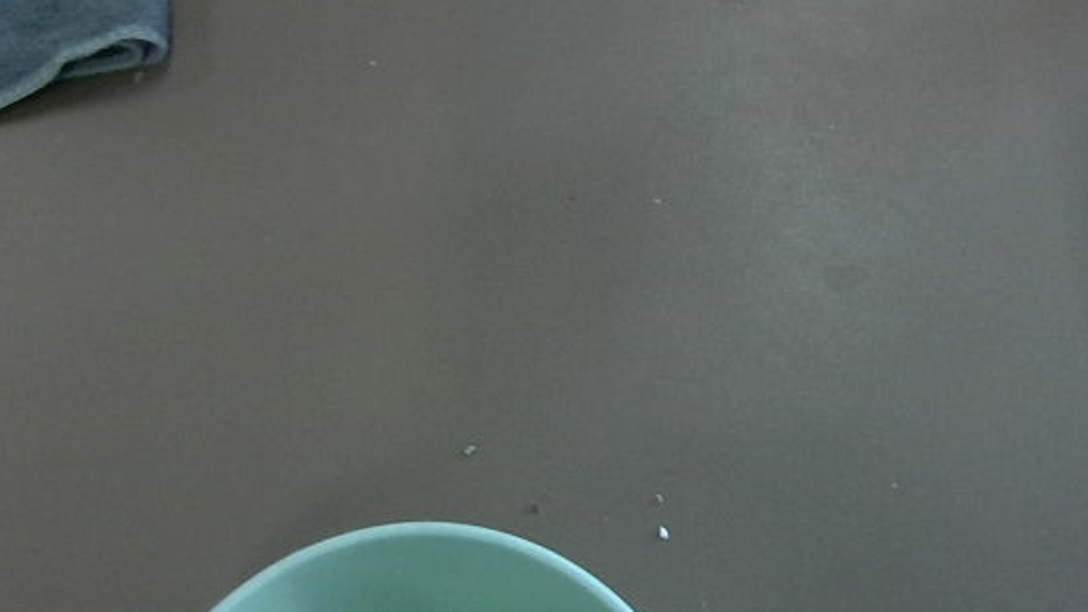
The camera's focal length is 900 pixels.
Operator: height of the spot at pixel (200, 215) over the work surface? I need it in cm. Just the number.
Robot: 0.0
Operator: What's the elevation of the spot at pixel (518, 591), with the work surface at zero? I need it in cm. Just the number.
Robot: 2.9
